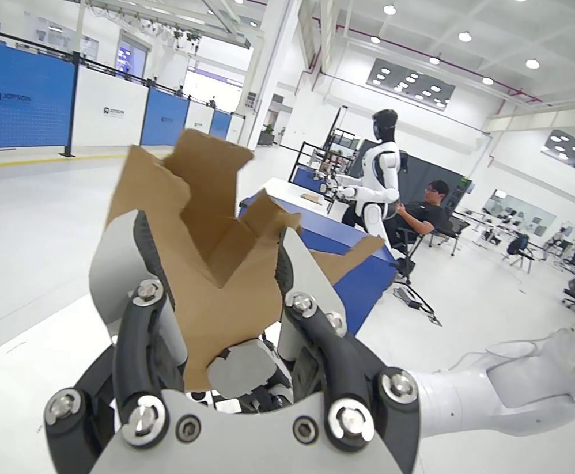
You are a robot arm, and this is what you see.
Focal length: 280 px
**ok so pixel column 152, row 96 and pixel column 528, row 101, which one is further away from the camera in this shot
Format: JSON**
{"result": "pixel column 528, row 101"}

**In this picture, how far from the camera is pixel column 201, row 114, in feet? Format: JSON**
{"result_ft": 18.8}

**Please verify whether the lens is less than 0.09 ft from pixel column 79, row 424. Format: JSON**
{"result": false}

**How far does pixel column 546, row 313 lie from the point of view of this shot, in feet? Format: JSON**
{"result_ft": 14.6}

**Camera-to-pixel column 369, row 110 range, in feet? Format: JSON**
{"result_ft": 23.9}

